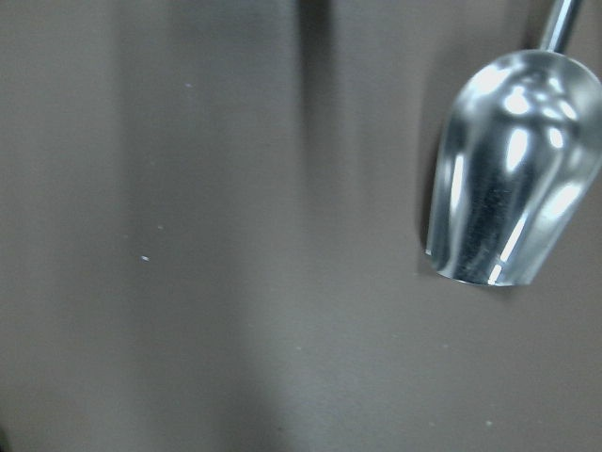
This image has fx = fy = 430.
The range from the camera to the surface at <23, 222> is 289 mm.
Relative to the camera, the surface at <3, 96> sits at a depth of 285 mm.
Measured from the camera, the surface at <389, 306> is 301 mm away.
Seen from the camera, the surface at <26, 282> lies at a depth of 291 mm.
